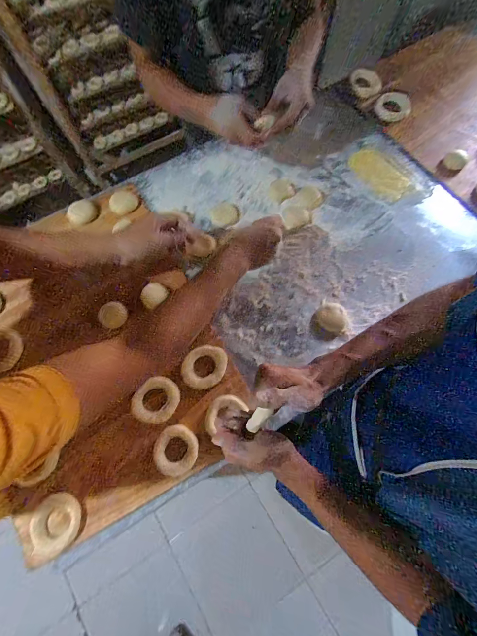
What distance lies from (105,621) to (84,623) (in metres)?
0.08

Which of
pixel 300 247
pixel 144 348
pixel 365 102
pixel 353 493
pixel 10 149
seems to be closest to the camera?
pixel 353 493

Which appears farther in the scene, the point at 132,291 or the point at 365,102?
the point at 365,102

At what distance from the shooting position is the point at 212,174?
704 mm

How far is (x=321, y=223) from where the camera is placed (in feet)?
2.17

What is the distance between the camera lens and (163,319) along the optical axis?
1.919ft

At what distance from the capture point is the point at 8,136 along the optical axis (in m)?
1.33

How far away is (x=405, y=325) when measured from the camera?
1.340 ft

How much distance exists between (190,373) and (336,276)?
349 mm

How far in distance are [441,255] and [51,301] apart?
78.9 cm

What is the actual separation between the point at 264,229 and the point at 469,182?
0.49 meters

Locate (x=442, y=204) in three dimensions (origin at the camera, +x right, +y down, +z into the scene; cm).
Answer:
(45.2, -25.1, 67.0)

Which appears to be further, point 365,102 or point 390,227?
point 365,102

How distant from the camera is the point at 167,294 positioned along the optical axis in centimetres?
60.2

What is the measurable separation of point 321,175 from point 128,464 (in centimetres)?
71.0

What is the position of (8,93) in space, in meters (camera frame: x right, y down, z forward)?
(-0.929, -0.907, 1.219)

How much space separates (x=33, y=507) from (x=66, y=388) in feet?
0.60

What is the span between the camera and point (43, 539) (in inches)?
18.01

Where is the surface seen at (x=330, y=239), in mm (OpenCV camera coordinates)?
(197, -168, 648)

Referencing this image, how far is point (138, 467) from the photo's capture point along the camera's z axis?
0.50 metres

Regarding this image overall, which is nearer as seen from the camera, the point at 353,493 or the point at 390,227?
the point at 353,493

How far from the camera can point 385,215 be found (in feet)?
2.16

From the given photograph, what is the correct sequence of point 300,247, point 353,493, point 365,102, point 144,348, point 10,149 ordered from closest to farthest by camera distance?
point 353,493, point 144,348, point 300,247, point 365,102, point 10,149
